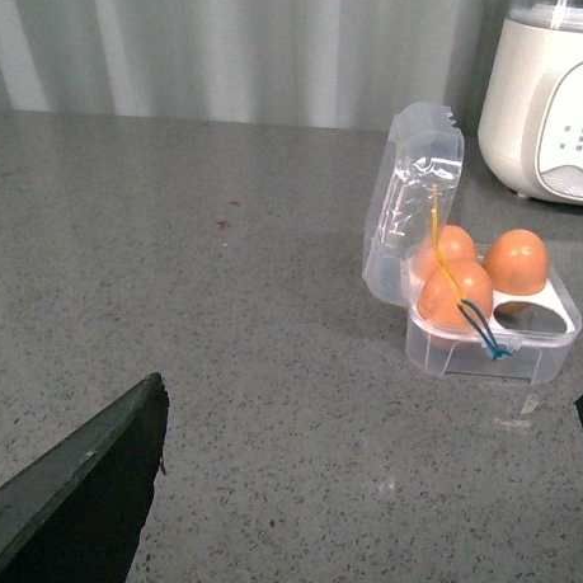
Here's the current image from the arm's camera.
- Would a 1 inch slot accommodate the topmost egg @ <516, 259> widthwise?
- no
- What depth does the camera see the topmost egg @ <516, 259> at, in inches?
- roughly 12.2 inches
